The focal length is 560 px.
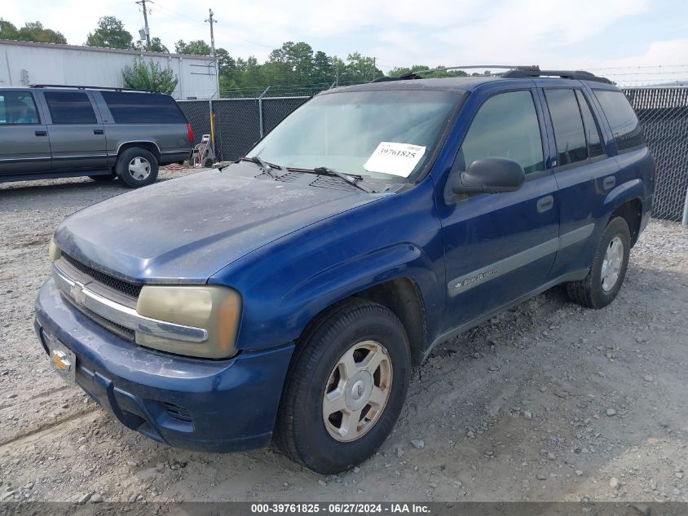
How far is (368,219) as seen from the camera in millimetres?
2623

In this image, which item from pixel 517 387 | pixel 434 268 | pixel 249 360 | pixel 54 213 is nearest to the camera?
pixel 249 360

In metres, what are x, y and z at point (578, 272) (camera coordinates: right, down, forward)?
(1.77, 0.11, 4.21)

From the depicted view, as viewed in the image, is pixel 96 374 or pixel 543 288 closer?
pixel 96 374

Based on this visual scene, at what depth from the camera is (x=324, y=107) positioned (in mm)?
3822

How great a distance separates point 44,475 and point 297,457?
1270 millimetres

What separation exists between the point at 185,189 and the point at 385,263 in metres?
1.41

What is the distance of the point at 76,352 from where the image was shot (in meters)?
2.50

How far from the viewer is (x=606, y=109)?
4.39 metres

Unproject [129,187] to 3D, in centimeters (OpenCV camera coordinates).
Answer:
(-433, -143, 1121)

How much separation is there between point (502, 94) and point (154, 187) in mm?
2252

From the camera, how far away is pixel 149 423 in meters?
2.29

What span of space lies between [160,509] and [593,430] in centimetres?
227

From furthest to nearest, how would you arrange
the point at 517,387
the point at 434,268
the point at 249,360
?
the point at 517,387 > the point at 434,268 > the point at 249,360

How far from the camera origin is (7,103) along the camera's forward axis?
965 cm

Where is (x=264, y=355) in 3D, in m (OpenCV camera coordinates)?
(-0.32, 0.38, 2.21)

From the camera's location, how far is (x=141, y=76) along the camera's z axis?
29.0 meters

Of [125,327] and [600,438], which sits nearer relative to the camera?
[125,327]

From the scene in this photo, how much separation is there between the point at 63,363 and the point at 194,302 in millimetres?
974

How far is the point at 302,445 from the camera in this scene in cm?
241

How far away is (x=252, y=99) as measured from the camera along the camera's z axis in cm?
1395

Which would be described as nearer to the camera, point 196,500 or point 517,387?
point 196,500

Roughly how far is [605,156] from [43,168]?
9471mm
